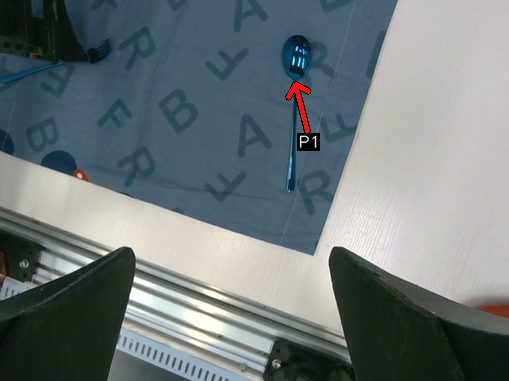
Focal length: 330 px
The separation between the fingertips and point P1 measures 14.6 in.
